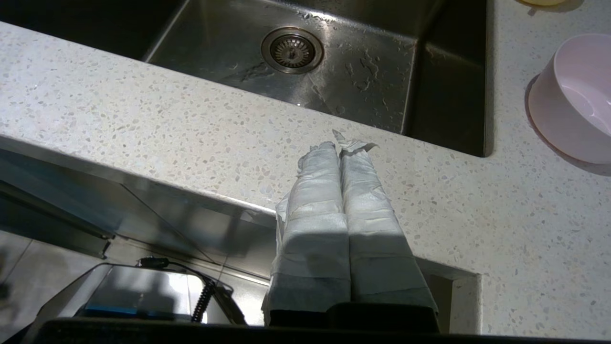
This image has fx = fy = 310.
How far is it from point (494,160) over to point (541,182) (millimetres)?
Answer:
Around 41 mm.
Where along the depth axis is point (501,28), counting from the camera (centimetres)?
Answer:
Approximately 33.2 cm.
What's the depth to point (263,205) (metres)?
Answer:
Estimated at 0.221 m.
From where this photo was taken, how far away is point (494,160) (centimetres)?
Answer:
25.7 cm or so.
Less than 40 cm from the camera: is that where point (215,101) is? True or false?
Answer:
True.
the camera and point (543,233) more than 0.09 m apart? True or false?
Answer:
True.
